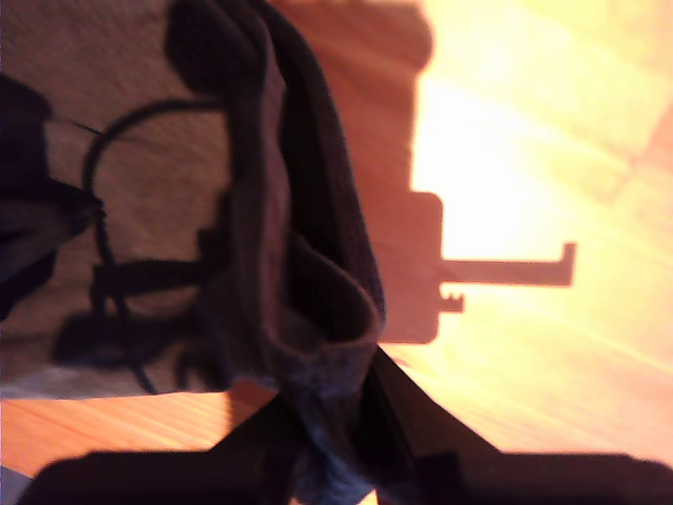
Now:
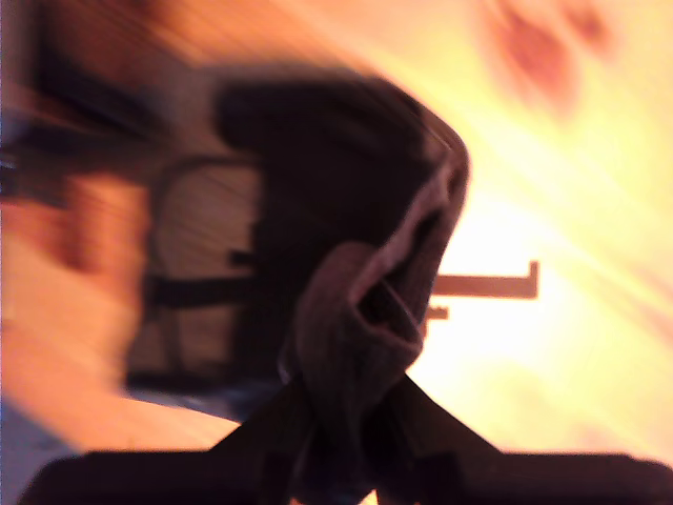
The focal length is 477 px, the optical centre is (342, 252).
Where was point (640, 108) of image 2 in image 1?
out of view
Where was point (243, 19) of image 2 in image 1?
out of view
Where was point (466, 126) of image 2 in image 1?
out of view
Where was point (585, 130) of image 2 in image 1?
out of view
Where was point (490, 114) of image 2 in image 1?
out of view
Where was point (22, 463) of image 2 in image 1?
out of view
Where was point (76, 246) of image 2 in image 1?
out of view
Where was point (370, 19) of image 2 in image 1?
out of view
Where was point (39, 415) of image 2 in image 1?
out of view
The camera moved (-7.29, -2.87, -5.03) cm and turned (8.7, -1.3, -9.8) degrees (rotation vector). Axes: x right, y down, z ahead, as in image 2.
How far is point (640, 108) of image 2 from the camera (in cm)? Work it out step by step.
Same point in image 1: out of view, so can't triangulate
Estimated depth ≈ 22.6 cm
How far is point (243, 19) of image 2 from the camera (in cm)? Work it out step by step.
Same point in image 1: out of view, so can't triangulate
Estimated depth ≈ 24.9 cm
